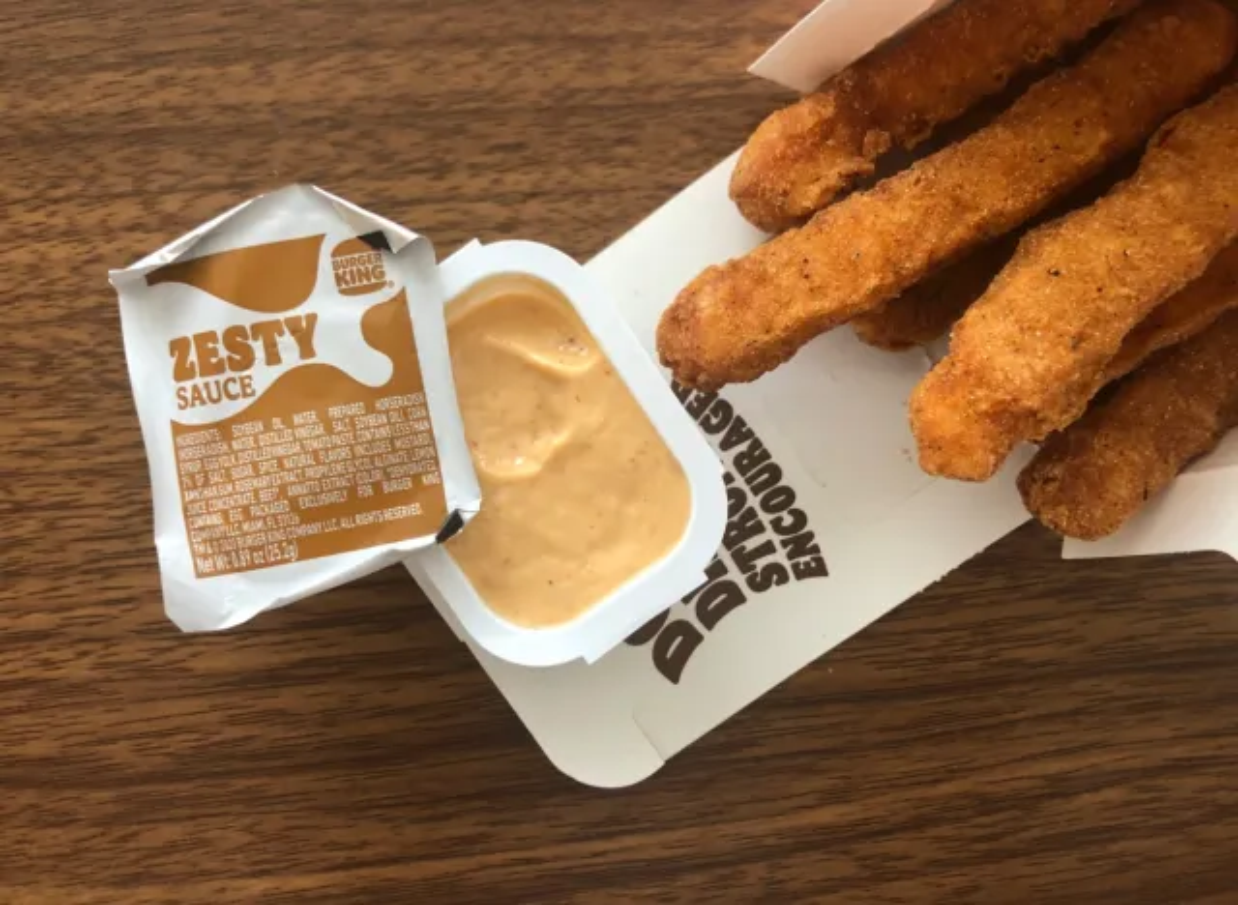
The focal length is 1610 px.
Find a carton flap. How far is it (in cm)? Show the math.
Location: (780, 523)
Edge pixels: (629, 784), (838, 331)
Span in pixels = sqrt((838 - 629)^2 + (784 - 331)^2) = 499 px
Physical span: about 7.9 cm
Depth = focal length * physical span / span in pixels = 1610 * 7.9 / 499 = 25.5 cm
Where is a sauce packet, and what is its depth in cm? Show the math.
Location: (293, 403)
Edge pixels: (285, 604), (296, 186)
Span in pixels = sqrt((296 - 285)^2 + (604 - 186)^2) = 418 px
Physical span: about 6.0 cm
Depth = focal length * physical span / span in pixels = 1610 * 6.0 / 418 = 23.1 cm
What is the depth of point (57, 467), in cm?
25.9
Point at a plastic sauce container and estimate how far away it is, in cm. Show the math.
Location: (565, 467)
Edge pixels: (530, 242), (596, 656)
Span in pixels = sqrt((596 - 530)^2 + (656 - 242)^2) = 419 px
Physical span: about 6.3 cm
Depth = focal length * physical span / span in pixels = 1610 * 6.3 / 419 = 24.2 cm
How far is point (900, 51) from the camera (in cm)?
23.7
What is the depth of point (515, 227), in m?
0.257
